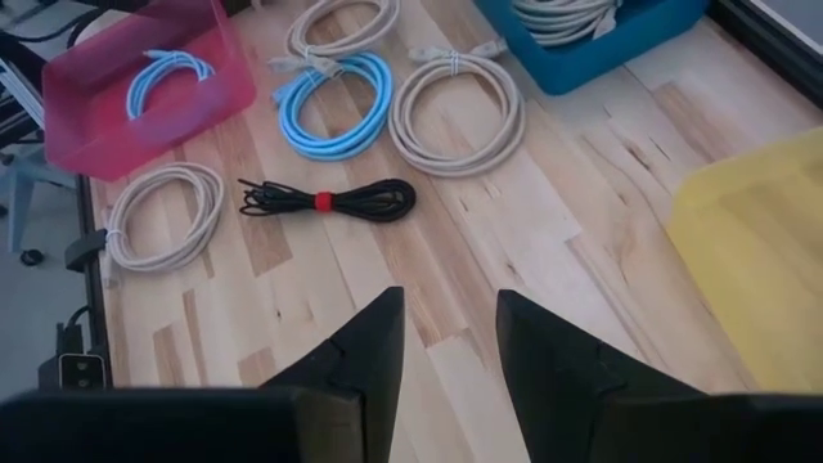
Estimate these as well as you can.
**Camera view: the yellow bin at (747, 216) left or right of the gripper?**
right

